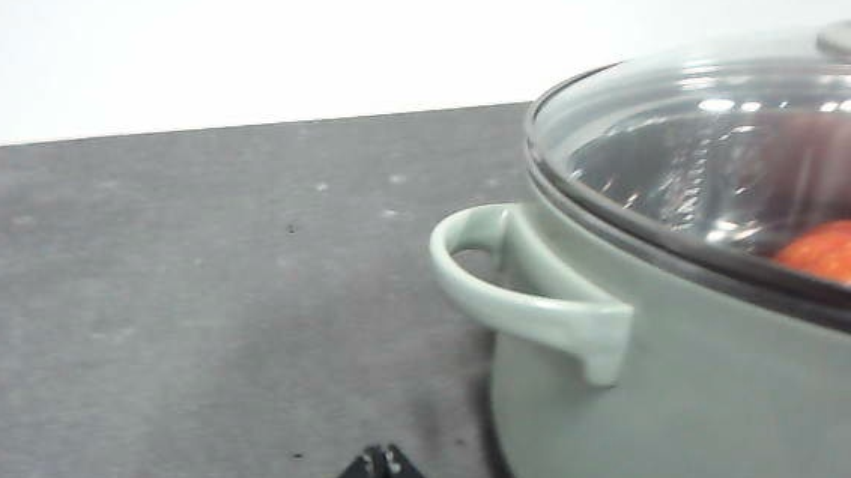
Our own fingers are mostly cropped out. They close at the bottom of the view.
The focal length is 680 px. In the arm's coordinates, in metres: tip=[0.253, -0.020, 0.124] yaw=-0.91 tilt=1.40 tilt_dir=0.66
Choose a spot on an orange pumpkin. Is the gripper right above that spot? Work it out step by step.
Orange pumpkin: at (821, 253)
Where the gripper would land: below the picture
Error right in the picture ≈ 0.146 m
Error up in the picture ≈ 0.108 m
Picture right, in the arm's axes = (cos(yaw), sin(yaw)) = (cos(-0.91), sin(-0.91)) = (0.614, -0.790)
Picture up, in the arm's axes = (-sin(yaw), cos(yaw)) = (0.790, 0.614)
Move = error right × picture right + error up × picture up = 0.146 × (0.614, -0.790) + 0.108 × (0.790, 0.614) = (0.175, -0.049) m
Goal = tip + move = (0.253, -0.020) + (0.175, -0.049) = (0.428, -0.069) m
Length of the move = √(0.175² + (-0.049)²) = 0.182 m
Lined up (within 0.02 m)? 0.182 ≥ 0.02, so no
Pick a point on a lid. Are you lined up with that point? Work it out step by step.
Lid: at (708, 136)
Where the gripper would land: below the picture
Error right in the picture ≈ 0.141 m
Error up in the picture ≈ 0.197 m
Picture right, in the arm's axes = (cos(yaw), sin(yaw)) = (cos(-0.91), sin(-0.91)) = (0.614, -0.790)
Picture up, in the arm's axes = (-sin(yaw), cos(yaw)) = (0.790, 0.614)
Move = error right × picture right + error up × picture up = 0.141 × (0.614, -0.790) + 0.197 × (0.790, 0.614) = (0.242, 0.010) m
Goal = tip + move = (0.253, -0.020) + (0.242, 0.010) = (0.495, -0.010) m
Length of the move = √(0.242² + 0.010²) = 0.242 m
Lined up (within 0.02 m)? 0.242 ≥ 0.02, so no
